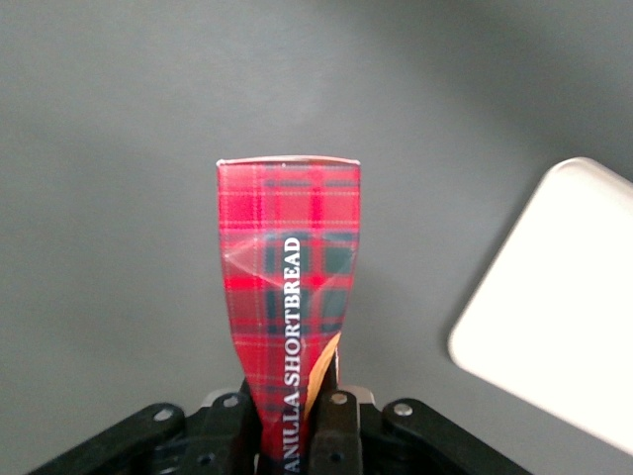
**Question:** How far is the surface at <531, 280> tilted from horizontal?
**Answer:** 1°.

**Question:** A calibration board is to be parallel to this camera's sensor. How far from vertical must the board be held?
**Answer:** 82°.

